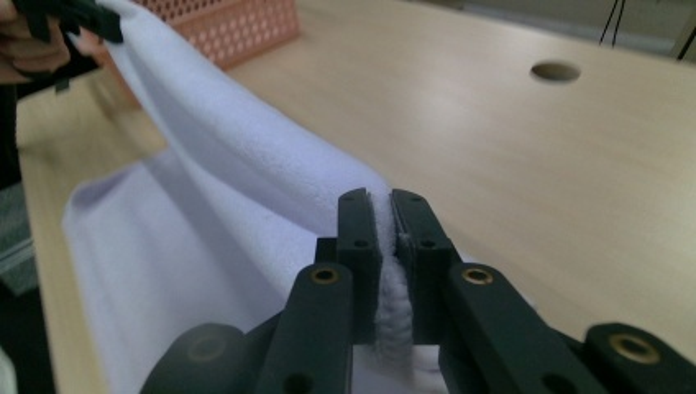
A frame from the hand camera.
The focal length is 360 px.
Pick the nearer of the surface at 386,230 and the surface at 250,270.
Should be the surface at 386,230.

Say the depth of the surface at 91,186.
37.2 centimeters.

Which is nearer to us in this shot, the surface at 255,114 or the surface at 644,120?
The surface at 255,114, I think.

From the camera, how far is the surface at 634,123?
Roughly 32.5 centimeters from the viewpoint.

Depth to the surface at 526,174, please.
Estimated at 30.1 centimeters.

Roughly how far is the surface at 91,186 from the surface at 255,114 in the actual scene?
Around 32.0 centimeters.

